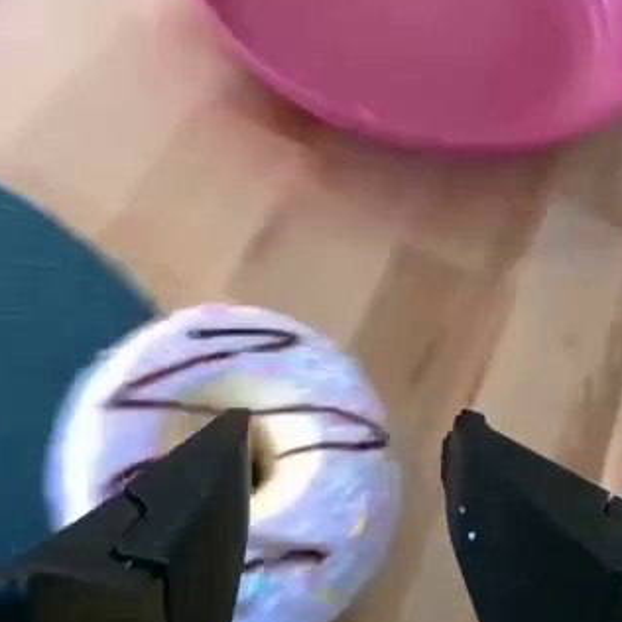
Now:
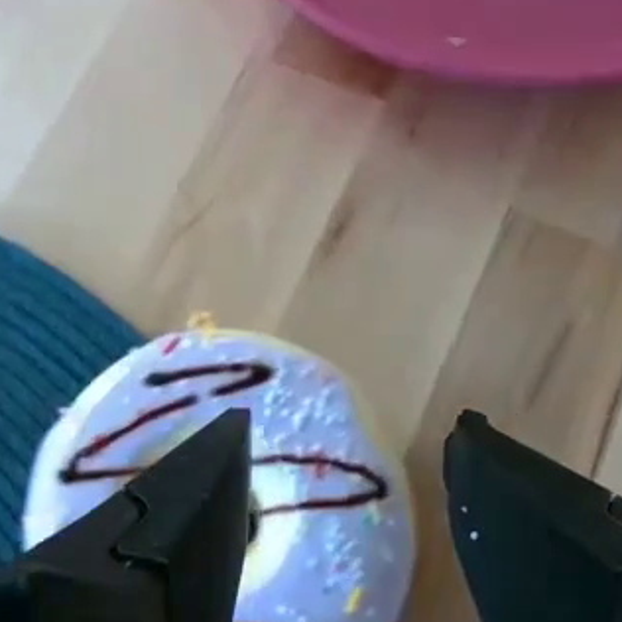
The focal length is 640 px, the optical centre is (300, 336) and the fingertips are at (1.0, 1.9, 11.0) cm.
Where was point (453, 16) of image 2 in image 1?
[366, 85]
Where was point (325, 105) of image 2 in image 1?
[258, 143]
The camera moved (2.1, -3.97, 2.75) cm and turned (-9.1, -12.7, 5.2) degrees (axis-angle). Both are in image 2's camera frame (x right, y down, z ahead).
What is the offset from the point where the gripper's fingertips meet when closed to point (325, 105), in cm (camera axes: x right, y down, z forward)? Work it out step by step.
In image 1: (258, 143)
Lens distortion: small
Without the rotation = (258, 143) rotated by (9.1, 12.7, -5.2) degrees = (379, 22)
Shift in y = 22 - 105 = -83 px
Pixels from centre = 22 - 336 = -314 px
Depth = (focal length * move down - pixels from centre * move ahead) / shift = (640 * (-3.97) - (-314) * 2.75) / (-83) = (-2540.8 - (-863.5)) / (-83) = -1677.3 / (-83) = 20.2 cm
Right of the camera = (x - centre x) * depth / focal length = (325 - 300) * 20.2 / 640 = 0.8 cm
Down from the camera = (y - centre y) * depth / focal length = (105 - 336) * 20.2 / 640 = -7.3 cm
Offset = (right, down, depth) - fingertips = (0.8, -7.3, 20.2) - (1.0, 1.9, 11.0) = (-0.2, -9.2, 9.2) cm
Between the fingers? no
